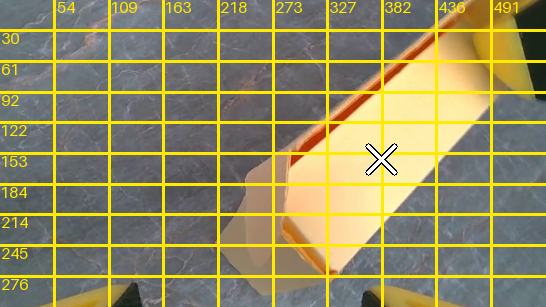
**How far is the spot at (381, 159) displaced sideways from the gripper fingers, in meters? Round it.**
Right: 0.05 meters.

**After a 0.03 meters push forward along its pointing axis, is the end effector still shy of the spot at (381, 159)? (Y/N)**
Y.

